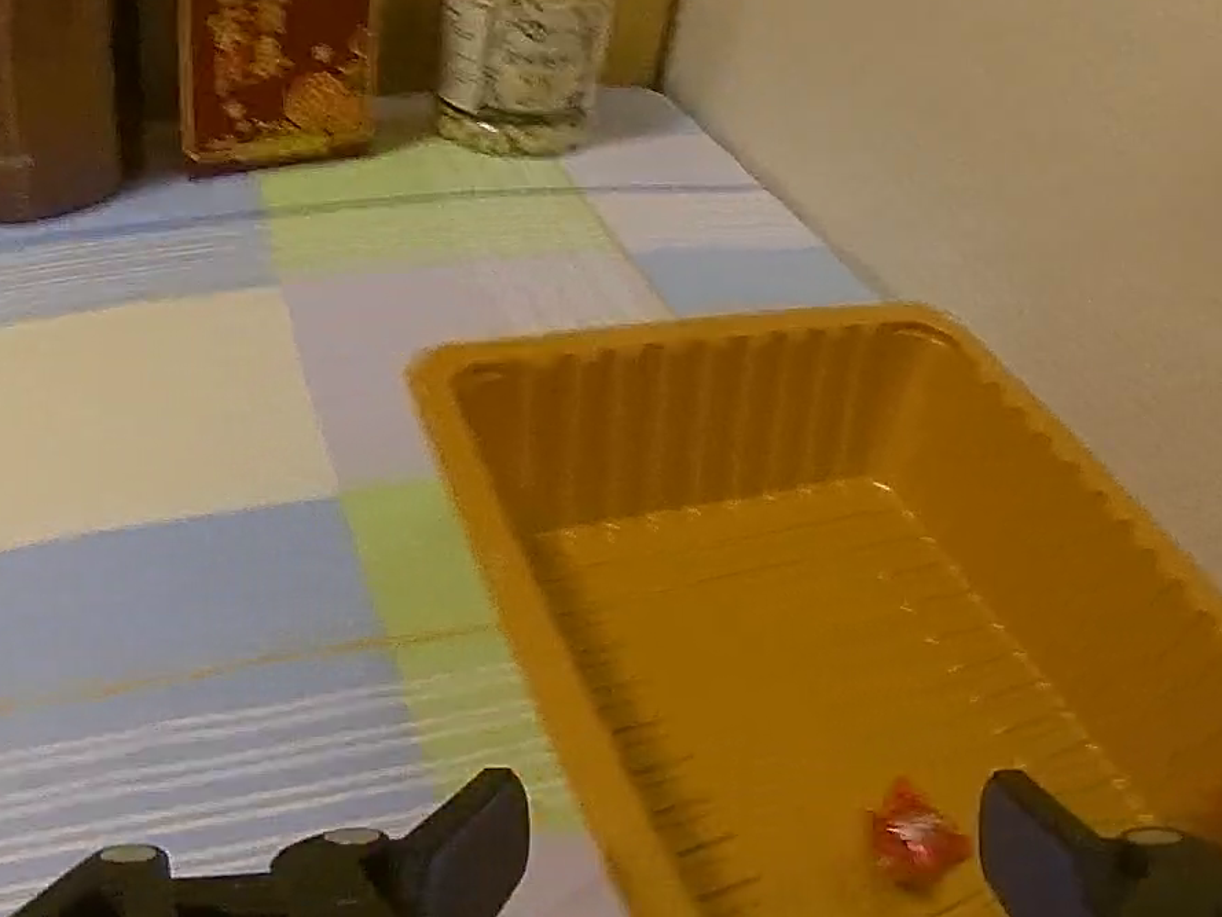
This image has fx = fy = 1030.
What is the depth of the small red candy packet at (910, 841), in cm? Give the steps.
Physical size ~ 2.6 cm
Opposite edges: (877, 810), (944, 872)
Size in pixels = sqrt((944 - 877)**2 + (872 - 810)**2) = 91 px
Depth = focal length * physical size / size in pixels = 1030 * 2.6 / 91 = 29.4 cm
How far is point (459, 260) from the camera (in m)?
0.46
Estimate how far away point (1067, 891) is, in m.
0.11
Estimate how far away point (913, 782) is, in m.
0.31
